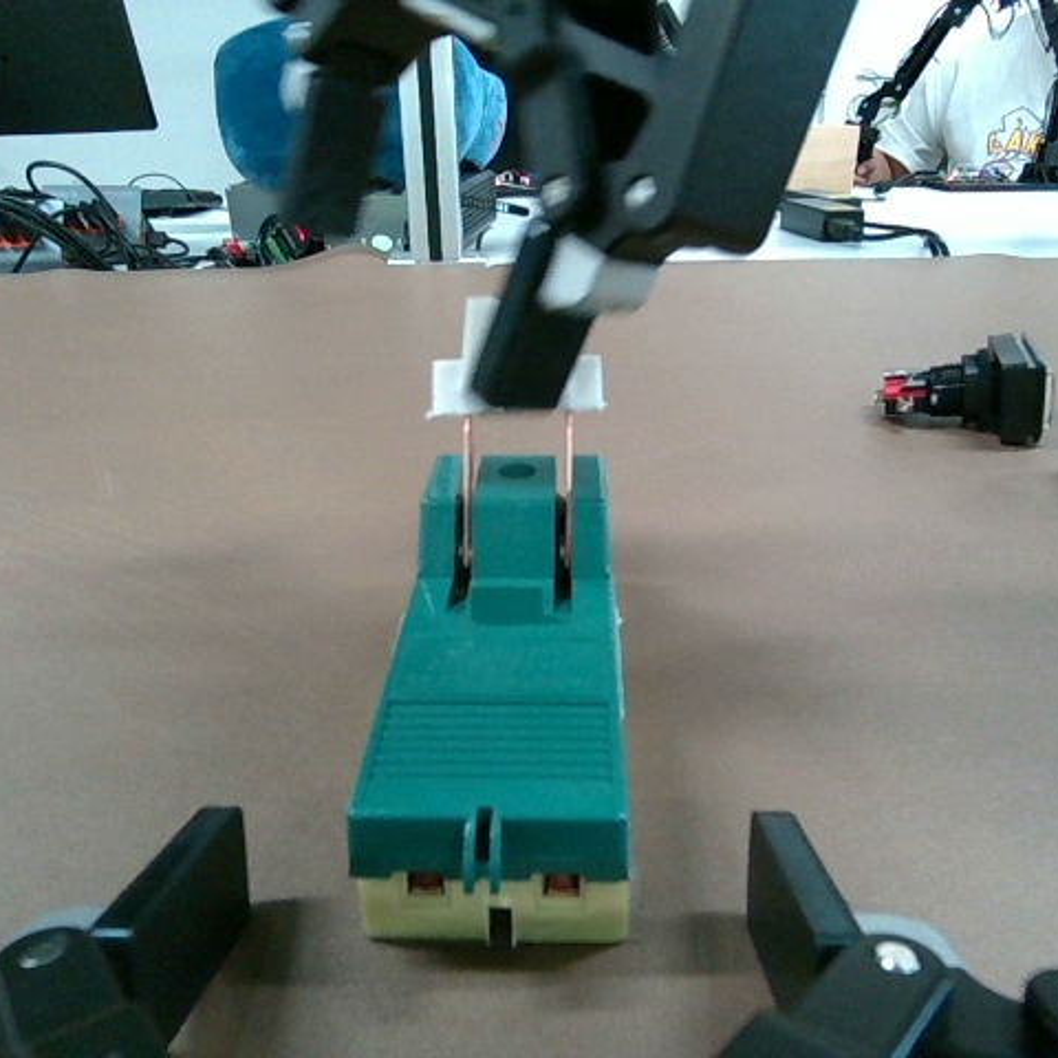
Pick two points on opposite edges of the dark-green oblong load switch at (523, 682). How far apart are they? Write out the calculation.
Actual size ≈ 4.3 cm
Edge pixels: (384, 682), (622, 682)
Size in pixels = 622 − 384 = 238 px
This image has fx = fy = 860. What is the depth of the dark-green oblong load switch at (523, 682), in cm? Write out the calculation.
Distance from the camera = focal length × actual size ÷ size in pixels = 860 × 4.3 ÷ 238 = 15.5 cm
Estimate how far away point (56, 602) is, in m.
0.237
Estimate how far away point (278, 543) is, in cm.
26.8
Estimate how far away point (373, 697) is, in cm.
19.9
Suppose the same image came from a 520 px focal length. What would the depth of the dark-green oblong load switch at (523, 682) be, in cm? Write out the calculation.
Distance from the camera = focal length × actual size ÷ size in pixels = 520 × 4.3 ÷ 238 = 9.4 cm
